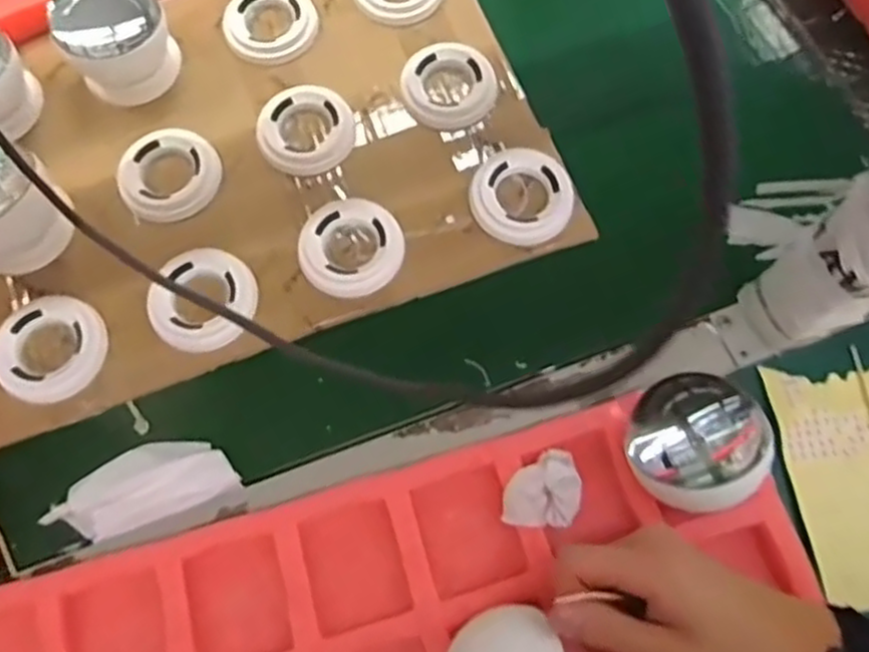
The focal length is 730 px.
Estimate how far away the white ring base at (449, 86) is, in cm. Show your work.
Edges: (399, 85), (499, 85)
True size ~ 7.5 cm
Apparent size = 499 - 399 = 100 px
Depth = focal length * true size / apparent size = 730 * 7.5 / 100 = 54.8 cm
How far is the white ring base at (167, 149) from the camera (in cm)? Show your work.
Edges: (116, 175), (222, 175)
True size ~ 7.7 cm
Apparent size = 222 - 116 = 106 px
Depth = focal length * true size / apparent size = 730 * 7.7 / 106 = 53.0 cm
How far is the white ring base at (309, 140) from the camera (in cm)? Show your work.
Edges: (255, 130), (356, 130)
True size ~ 7.4 cm
Apparent size = 356 - 255 = 101 px
Depth = focal length * true size / apparent size = 730 * 7.4 / 101 = 53.5 cm
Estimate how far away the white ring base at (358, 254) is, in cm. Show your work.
Edges: (297, 247), (405, 247)
True size ~ 7.5 cm
Apparent size = 405 - 297 = 108 px
Depth = focal length * true size / apparent size = 730 * 7.5 / 108 = 50.7 cm
